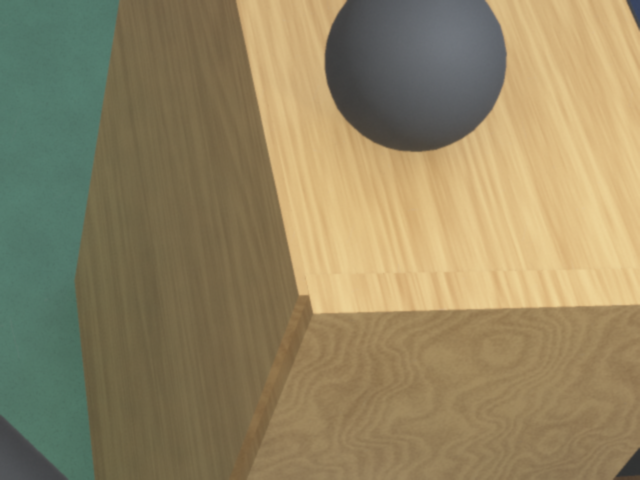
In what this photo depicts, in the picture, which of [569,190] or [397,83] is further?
[569,190]

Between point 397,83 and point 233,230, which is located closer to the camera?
point 397,83

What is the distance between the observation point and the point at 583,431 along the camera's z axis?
587mm

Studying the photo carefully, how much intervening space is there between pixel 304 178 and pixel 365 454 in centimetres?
12.6

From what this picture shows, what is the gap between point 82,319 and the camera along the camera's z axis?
1.026m

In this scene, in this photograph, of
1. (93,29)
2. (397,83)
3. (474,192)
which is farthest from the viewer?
(93,29)

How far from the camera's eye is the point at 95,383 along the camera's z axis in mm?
963

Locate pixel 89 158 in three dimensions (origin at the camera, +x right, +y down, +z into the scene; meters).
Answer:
(-0.189, -0.067, 1.145)

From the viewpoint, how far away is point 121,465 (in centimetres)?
85.6

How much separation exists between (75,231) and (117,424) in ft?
0.874

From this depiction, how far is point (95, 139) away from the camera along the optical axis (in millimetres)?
1159

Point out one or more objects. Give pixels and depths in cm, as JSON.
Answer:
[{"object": "ball", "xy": [415, 69], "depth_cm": 47.9}]

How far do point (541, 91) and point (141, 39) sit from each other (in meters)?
0.282

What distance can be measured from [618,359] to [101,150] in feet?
1.557

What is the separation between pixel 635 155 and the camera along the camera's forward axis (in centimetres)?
55.8

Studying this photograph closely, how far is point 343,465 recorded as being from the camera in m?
0.571

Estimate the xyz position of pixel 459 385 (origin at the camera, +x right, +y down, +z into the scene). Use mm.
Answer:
(53, 56, 534)

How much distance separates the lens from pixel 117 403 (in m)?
0.869
